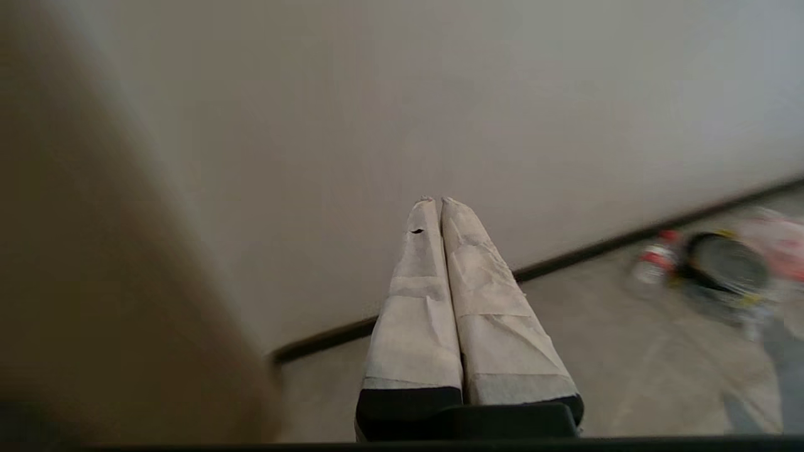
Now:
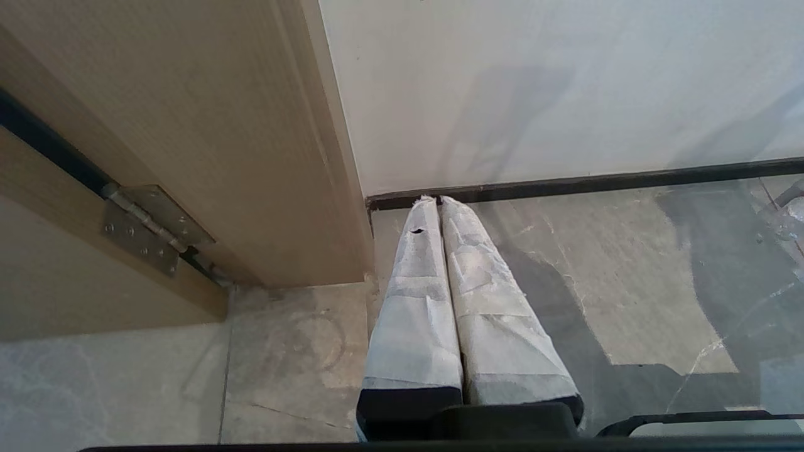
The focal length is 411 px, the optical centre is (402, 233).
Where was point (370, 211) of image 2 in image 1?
[279, 364]
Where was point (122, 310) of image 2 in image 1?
out of view
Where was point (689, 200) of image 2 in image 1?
[562, 284]
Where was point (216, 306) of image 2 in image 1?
out of view
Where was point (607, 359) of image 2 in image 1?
out of view
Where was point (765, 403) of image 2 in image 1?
out of view
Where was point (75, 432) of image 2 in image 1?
out of view
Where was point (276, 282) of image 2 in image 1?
out of view
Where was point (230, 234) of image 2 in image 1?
[113, 426]
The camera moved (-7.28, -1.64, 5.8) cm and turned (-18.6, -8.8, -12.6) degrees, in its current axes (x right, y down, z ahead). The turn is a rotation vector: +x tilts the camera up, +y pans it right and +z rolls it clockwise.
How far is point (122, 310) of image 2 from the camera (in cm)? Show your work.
In image 1: out of view, so can't triangulate
Depth by eye ≈ 61.3 cm
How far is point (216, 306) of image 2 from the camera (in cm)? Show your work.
In image 1: out of view, so can't triangulate
Depth by eye ≈ 68.1 cm
